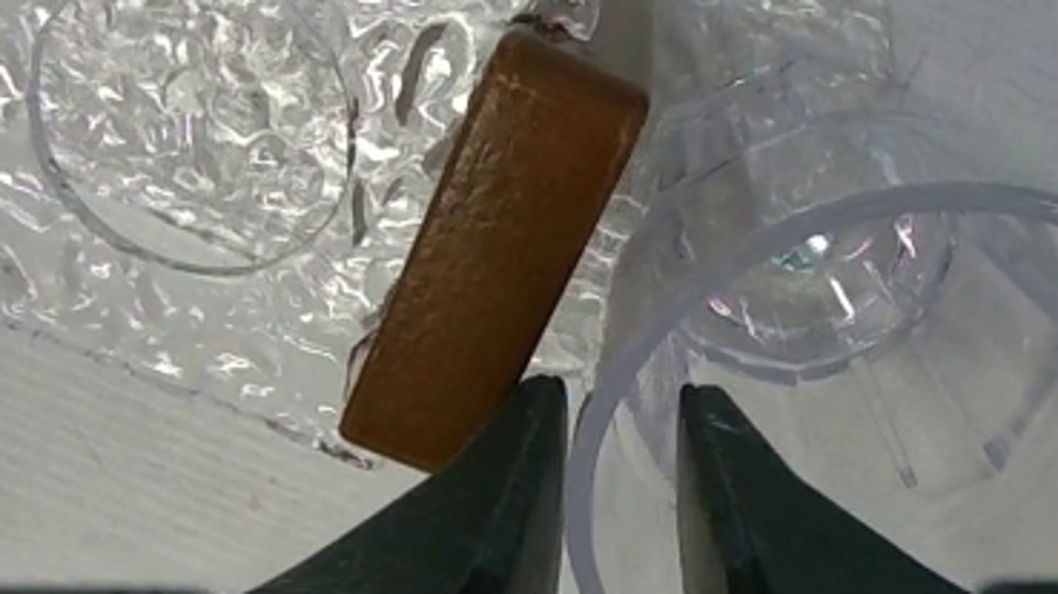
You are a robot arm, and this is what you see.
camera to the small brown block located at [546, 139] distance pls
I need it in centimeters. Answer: The small brown block located at [546, 139] lies at roughly 12.7 centimeters from the camera.
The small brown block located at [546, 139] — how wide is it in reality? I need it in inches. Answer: The small brown block located at [546, 139] is approximately 0.7 inches in width.
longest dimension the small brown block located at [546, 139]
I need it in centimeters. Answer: A ruler laid along the small brown block located at [546, 139] would read about 5.5 centimeters.
